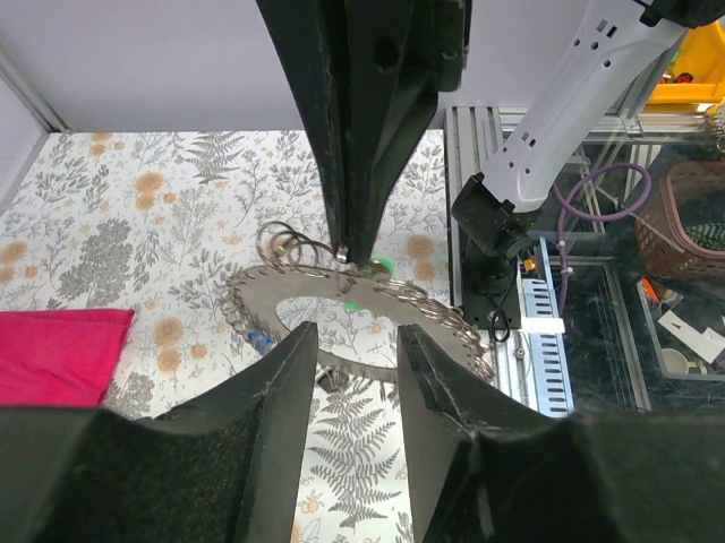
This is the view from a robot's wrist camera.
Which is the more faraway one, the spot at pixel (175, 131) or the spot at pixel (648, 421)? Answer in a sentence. The spot at pixel (175, 131) is further.
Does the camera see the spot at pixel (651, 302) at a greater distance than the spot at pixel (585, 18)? yes
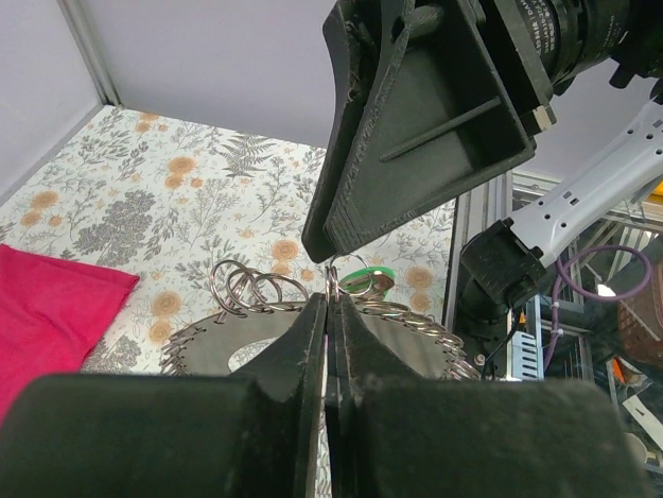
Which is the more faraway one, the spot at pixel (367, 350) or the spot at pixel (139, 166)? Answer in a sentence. The spot at pixel (139, 166) is further.
